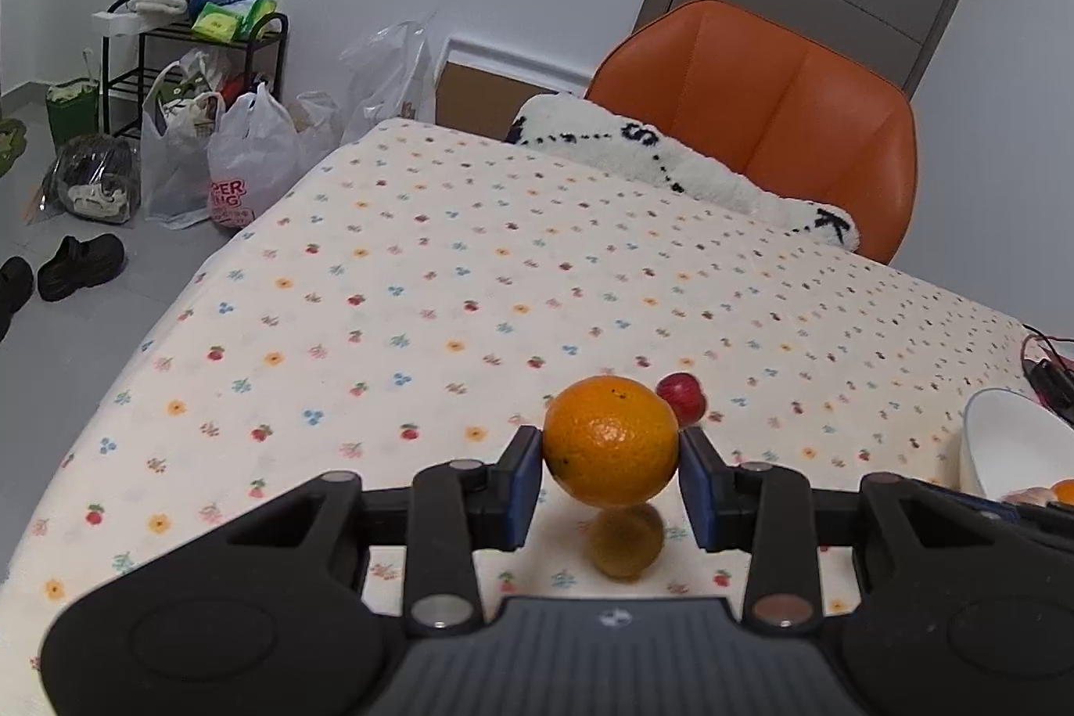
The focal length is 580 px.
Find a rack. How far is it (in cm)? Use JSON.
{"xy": [139, 77], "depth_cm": 134.3}
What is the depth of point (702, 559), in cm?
20.4
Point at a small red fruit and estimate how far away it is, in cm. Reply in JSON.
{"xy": [682, 388], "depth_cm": 25.0}
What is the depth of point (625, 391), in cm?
15.3
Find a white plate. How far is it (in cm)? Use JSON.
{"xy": [1017, 444], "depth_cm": 31.4}
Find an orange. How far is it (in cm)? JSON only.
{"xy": [608, 437], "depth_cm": 14.3}
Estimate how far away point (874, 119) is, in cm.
72.3
